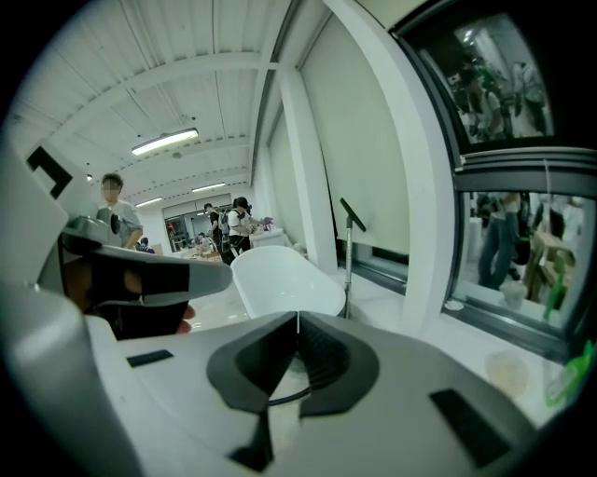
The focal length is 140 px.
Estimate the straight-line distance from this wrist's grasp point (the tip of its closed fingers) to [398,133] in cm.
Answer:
55.8

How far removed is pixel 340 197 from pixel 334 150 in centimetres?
36.8

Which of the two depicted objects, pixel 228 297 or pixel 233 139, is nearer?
pixel 228 297

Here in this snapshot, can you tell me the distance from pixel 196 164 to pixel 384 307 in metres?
4.768

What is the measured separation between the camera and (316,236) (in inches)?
46.91

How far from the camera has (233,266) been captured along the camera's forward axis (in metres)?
1.275

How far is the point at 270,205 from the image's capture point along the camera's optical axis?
2794 mm

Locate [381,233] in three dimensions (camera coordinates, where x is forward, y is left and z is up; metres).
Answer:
(0.768, -0.493, 0.038)

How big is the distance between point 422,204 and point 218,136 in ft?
11.288

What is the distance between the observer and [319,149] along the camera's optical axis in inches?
43.57

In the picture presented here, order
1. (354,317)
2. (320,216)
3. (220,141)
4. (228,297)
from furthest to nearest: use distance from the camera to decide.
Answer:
(220,141) > (228,297) > (320,216) > (354,317)

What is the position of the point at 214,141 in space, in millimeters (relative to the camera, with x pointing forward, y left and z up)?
(2355, 1810, 2100)

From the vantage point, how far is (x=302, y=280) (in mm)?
1303

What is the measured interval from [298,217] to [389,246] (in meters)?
1.303

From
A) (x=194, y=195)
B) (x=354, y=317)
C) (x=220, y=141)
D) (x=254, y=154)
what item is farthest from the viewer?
(x=194, y=195)

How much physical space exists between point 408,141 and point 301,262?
1.210m

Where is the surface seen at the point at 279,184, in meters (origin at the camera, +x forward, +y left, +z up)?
(2.407, 0.357, 0.983)

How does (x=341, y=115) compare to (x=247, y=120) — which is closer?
(x=341, y=115)

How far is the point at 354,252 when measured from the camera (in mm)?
1388

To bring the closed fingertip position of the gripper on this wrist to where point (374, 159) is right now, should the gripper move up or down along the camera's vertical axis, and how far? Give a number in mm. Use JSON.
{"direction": "up", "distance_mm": 501}

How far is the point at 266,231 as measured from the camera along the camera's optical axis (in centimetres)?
217.2

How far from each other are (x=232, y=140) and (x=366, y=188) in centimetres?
309.5

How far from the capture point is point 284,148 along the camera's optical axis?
6.021ft

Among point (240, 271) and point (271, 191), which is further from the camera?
point (271, 191)

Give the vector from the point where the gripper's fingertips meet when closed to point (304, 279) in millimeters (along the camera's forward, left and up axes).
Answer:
(1173, -56, -323)

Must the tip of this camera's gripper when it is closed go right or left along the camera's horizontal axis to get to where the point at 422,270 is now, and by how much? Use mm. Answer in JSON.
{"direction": "right", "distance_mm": 406}

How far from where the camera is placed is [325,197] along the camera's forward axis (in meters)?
1.175
